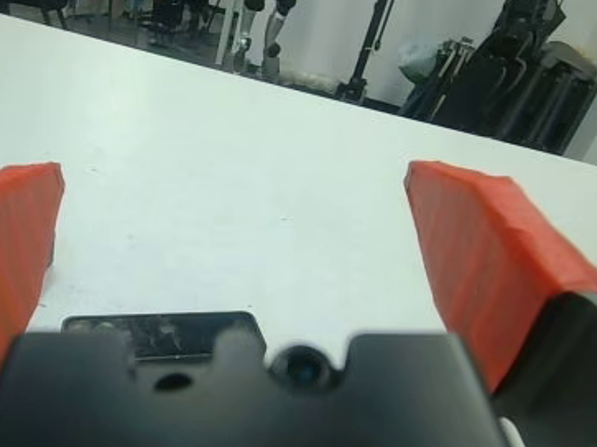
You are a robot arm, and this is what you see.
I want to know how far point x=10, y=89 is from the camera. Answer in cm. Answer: Estimated at 42.8 centimeters.
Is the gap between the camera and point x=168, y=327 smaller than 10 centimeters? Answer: no
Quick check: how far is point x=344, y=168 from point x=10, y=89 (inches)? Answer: That's roughly 12.8 inches.
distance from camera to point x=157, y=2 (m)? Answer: Depth: 3.495 meters.
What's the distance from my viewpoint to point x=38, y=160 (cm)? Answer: Maybe 33.4 centimeters.
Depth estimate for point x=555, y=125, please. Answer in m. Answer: Roughly 2.301 meters from the viewpoint.
